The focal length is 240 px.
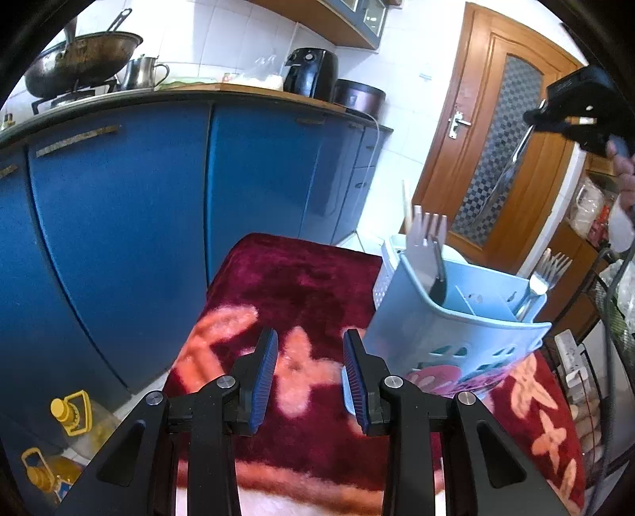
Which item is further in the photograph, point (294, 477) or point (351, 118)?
point (351, 118)

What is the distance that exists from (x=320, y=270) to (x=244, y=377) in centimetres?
28.3

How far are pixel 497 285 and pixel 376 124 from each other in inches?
45.99

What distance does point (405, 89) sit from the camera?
111.4 centimetres

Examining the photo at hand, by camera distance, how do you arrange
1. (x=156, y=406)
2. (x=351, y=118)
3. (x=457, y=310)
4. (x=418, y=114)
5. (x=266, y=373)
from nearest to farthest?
1. (x=156, y=406)
2. (x=266, y=373)
3. (x=457, y=310)
4. (x=351, y=118)
5. (x=418, y=114)

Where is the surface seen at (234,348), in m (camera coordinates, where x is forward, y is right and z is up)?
(0.225, -0.077, -0.076)

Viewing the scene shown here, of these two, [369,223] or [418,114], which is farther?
[369,223]

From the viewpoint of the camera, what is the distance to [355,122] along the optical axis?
0.918 m

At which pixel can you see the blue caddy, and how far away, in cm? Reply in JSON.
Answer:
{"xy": [456, 333], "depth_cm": 12.3}

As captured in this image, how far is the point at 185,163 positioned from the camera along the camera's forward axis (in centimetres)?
42.2

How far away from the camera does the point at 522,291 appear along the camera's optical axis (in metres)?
0.190

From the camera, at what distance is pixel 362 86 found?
1.020m

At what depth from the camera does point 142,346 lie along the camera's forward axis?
530 millimetres

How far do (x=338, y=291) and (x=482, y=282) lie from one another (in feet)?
0.628

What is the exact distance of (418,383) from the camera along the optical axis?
0.152 metres

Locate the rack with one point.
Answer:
(587, 373)

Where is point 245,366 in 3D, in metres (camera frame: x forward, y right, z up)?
(0.090, -0.027, -0.038)

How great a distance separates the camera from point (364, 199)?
5.087 feet

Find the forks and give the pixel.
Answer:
(549, 270)

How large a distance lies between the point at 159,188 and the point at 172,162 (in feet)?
0.187
